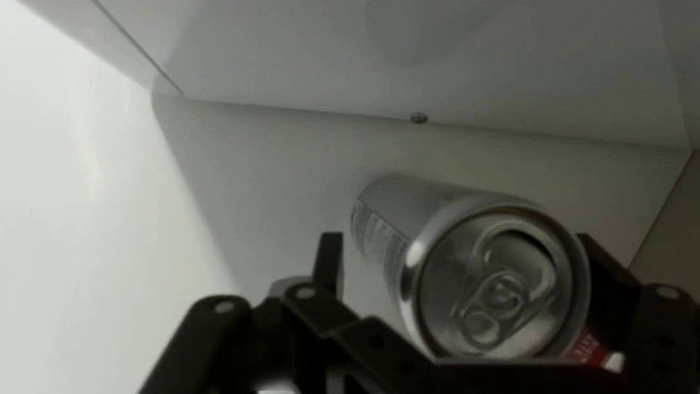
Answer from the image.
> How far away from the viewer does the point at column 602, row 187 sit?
Around 32.2 cm.
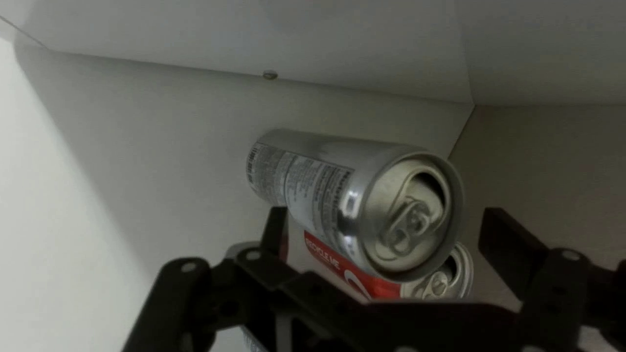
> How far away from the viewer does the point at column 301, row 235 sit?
Around 30.4 cm.
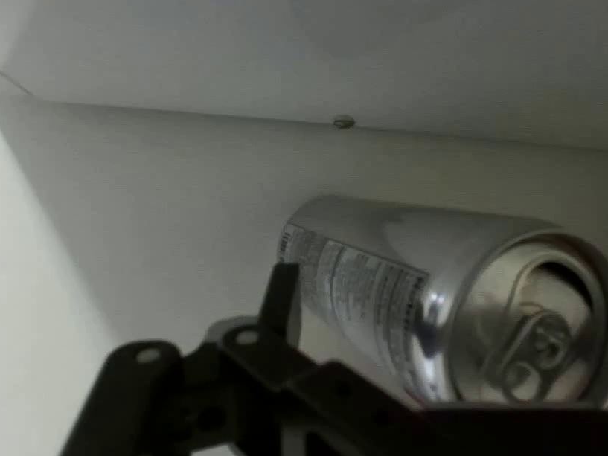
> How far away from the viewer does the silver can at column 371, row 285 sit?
Around 16.8 cm.
